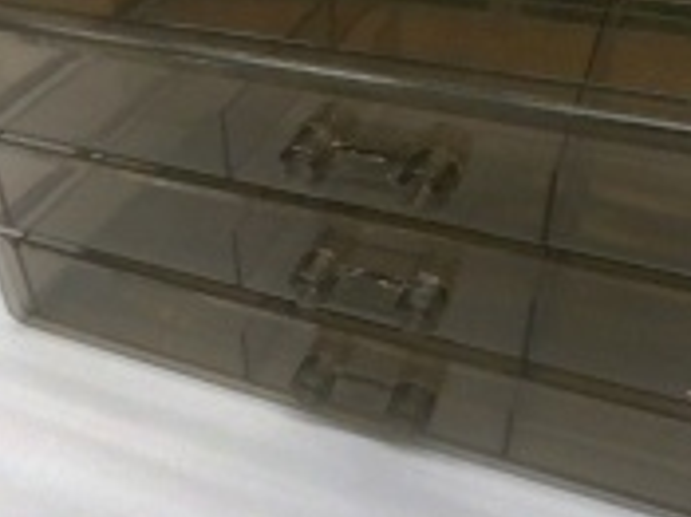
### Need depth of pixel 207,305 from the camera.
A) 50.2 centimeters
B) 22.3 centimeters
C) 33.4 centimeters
B

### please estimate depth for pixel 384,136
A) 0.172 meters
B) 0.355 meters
A

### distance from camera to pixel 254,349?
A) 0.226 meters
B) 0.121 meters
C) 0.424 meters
A

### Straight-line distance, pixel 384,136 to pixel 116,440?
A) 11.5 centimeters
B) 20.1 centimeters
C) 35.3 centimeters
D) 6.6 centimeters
A

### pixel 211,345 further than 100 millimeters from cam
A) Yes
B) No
A

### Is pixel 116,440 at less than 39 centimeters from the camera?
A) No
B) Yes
B

